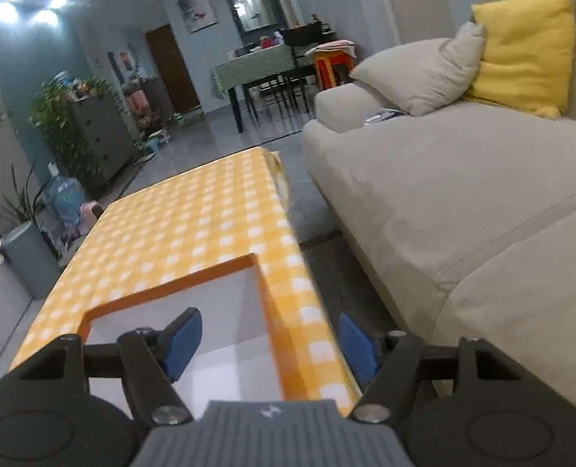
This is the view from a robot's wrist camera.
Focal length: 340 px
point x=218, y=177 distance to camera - 96.3 centimeters.
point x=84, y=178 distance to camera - 281.2 centimeters.
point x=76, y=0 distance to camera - 311.1 centimeters.
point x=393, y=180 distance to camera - 68.1 centimeters.
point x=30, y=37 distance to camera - 232.0 centimeters.
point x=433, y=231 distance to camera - 52.1 centimeters.
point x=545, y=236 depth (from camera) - 39.1 centimeters.
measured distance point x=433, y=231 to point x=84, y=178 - 318.8 centimeters.
